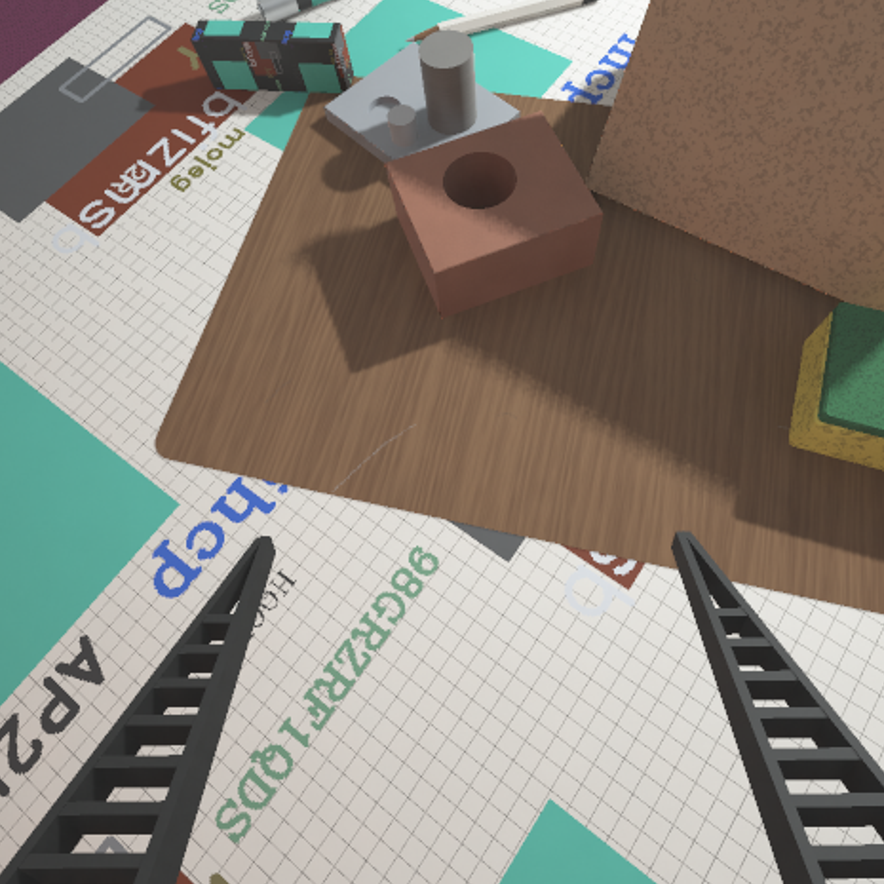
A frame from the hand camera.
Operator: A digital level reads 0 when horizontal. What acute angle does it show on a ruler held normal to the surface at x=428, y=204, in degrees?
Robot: approximately 90 deg
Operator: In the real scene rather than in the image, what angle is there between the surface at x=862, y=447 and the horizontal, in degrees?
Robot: approximately 89 deg
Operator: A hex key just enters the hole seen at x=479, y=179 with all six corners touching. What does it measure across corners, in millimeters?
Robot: approximately 37 mm
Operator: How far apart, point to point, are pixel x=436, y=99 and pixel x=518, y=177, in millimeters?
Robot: approximately 78 mm
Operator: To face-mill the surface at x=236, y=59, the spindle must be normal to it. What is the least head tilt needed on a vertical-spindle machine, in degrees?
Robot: approximately 90 deg
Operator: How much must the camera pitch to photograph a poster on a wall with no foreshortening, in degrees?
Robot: approximately 67 deg
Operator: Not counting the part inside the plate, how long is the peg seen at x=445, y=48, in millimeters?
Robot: approximately 40 mm
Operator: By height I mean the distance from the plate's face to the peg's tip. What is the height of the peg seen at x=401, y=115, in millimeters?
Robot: approximately 14 mm
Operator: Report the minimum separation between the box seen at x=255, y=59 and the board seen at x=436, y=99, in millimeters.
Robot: approximately 6 mm
